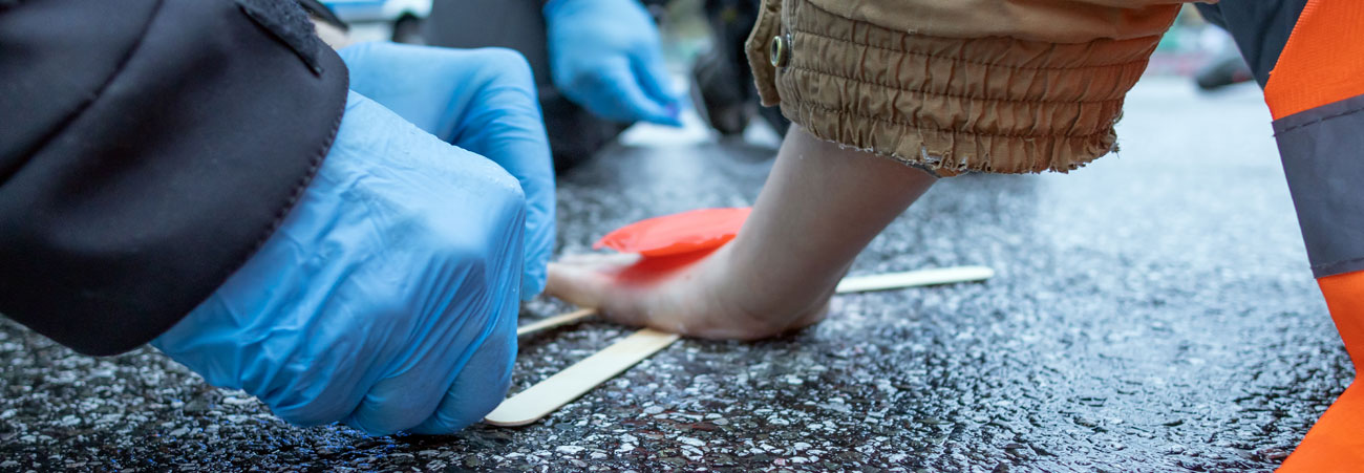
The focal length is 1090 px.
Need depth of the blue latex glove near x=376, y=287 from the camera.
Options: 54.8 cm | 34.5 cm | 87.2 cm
34.5 cm

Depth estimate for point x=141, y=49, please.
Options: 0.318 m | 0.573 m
0.318 m

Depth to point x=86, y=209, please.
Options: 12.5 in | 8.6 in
12.5 in

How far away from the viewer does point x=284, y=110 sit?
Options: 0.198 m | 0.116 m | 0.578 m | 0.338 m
0.338 m

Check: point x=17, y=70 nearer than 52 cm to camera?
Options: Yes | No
Yes

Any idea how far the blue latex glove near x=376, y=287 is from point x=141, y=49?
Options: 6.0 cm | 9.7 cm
9.7 cm

